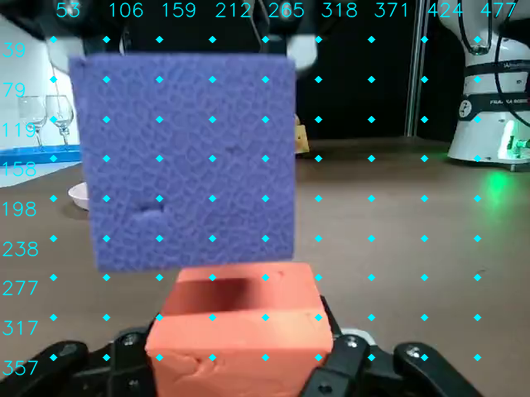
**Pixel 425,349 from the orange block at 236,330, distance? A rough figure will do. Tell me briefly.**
Roughly 6 centimetres in a straight line.

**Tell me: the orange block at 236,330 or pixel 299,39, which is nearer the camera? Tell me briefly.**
The closer one is the orange block at 236,330.

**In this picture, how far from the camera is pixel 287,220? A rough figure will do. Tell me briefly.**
That's 8 centimetres.

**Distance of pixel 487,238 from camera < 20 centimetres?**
Nope.

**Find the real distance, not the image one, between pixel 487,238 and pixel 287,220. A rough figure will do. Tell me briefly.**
Roughly 33 centimetres in a straight line.

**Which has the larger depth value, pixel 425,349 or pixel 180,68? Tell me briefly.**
Pixel 425,349 sits farther back.

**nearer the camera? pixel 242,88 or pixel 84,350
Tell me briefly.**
Should be pixel 242,88.

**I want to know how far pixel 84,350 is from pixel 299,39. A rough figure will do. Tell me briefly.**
Around 15 centimetres, point to point.

